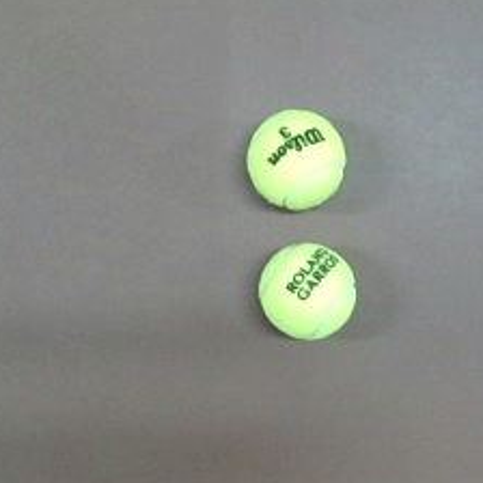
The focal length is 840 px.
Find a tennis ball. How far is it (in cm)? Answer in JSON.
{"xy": [309, 294], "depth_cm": 57.0}
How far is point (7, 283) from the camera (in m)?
0.633
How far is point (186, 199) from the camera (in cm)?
62.1
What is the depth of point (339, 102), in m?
0.609
